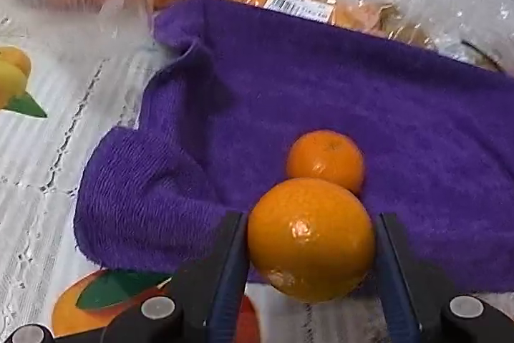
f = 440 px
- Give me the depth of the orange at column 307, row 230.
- 10.3 cm
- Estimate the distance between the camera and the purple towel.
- 32.6 cm
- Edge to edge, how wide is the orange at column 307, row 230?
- 3.2 cm
